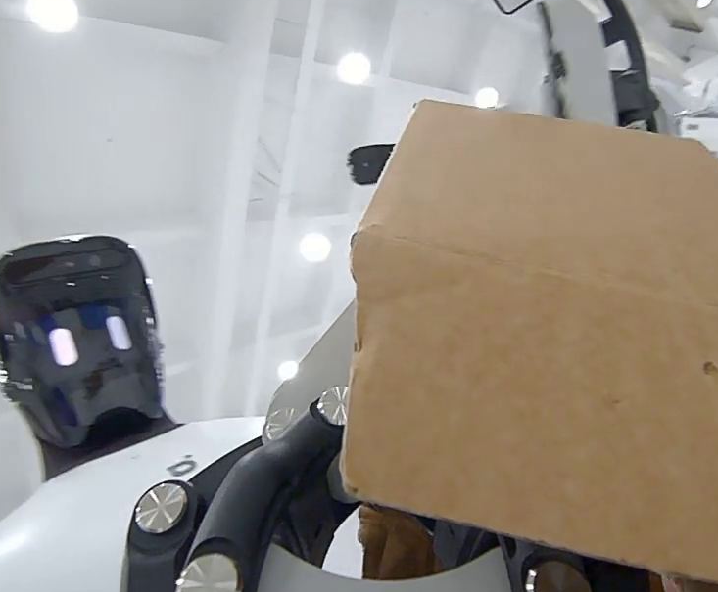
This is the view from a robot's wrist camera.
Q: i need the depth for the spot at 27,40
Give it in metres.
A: 2.63
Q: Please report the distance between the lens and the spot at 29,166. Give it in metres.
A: 2.92
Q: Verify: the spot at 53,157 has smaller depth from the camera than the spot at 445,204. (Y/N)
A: N
